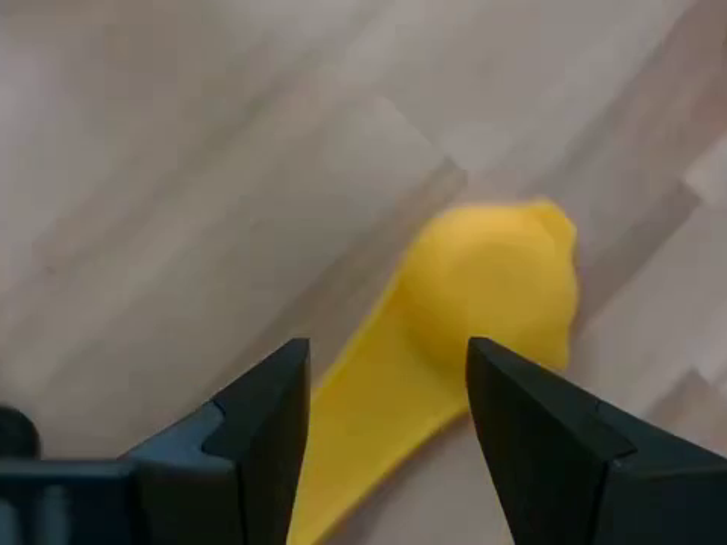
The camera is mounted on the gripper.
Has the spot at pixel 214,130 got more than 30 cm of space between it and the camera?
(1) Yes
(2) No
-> 2
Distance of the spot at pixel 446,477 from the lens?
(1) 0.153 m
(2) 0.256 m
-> 1
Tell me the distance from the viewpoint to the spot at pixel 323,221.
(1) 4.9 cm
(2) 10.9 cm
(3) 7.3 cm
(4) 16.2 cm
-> 4
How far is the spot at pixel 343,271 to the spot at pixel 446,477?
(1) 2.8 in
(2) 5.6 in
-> 1
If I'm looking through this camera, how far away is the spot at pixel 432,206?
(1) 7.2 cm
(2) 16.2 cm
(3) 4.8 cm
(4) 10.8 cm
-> 2
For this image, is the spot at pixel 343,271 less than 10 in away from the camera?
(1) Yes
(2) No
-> 1
